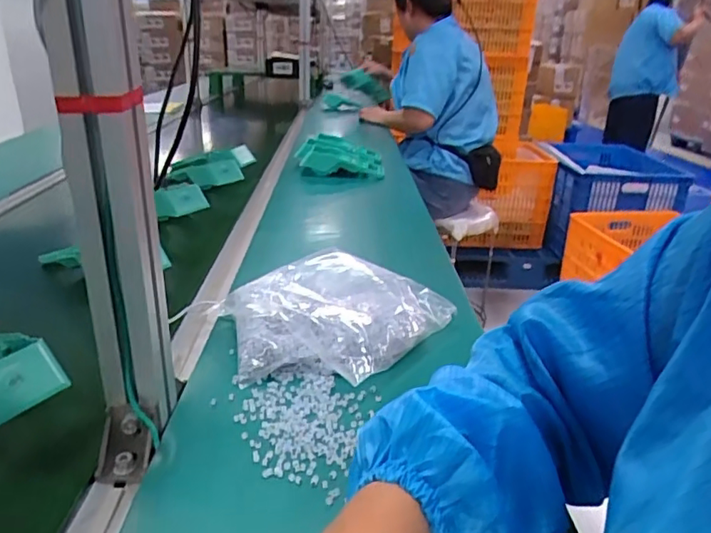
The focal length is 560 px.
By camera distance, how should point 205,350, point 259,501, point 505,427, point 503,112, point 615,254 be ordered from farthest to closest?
point 503,112 → point 615,254 → point 205,350 → point 259,501 → point 505,427

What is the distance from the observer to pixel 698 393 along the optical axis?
0.238 m

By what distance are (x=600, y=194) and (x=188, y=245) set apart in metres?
1.787

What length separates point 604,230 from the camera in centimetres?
221.4

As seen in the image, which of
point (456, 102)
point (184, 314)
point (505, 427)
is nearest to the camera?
point (505, 427)

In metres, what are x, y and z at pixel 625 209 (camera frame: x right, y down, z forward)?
(1.072, -0.225, 2.221)

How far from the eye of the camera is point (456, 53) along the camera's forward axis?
1711mm

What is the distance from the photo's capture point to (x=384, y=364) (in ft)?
1.744

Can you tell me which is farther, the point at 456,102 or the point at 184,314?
the point at 456,102

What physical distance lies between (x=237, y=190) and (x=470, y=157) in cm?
87.0

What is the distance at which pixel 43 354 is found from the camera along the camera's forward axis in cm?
46.7

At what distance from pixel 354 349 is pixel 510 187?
6.787ft

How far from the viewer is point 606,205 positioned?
7.243 feet

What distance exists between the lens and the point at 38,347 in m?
0.470

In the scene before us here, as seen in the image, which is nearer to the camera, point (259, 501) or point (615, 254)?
point (259, 501)

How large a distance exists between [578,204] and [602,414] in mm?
2106

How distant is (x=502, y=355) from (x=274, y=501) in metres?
0.188

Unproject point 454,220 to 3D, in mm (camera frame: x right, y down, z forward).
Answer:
(355, -165, 2004)

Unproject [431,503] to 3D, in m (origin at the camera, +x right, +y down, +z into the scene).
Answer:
(0.036, 0.112, 0.263)

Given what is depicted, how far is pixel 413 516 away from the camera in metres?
0.258

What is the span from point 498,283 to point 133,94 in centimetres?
223.0

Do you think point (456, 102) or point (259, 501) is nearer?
point (259, 501)

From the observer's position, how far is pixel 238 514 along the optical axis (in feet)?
1.237
